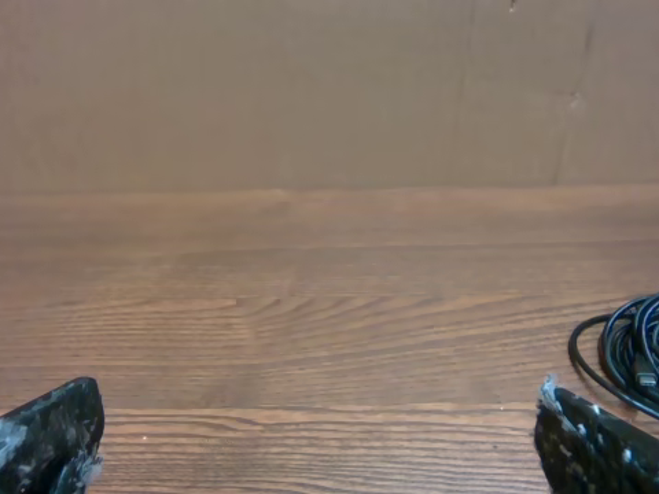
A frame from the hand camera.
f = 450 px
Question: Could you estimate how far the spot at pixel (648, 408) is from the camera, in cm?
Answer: 28.5 centimeters

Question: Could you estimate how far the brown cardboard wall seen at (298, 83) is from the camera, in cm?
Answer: 55.6 centimeters

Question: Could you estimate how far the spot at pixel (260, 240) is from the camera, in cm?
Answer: 49.5 centimeters

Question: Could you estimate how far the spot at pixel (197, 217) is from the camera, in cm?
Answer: 55.0 centimeters

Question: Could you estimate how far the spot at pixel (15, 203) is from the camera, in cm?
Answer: 59.9 centimeters

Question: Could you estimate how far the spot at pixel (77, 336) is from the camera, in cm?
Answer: 36.3 centimeters

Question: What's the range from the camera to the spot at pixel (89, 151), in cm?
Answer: 59.9 centimeters

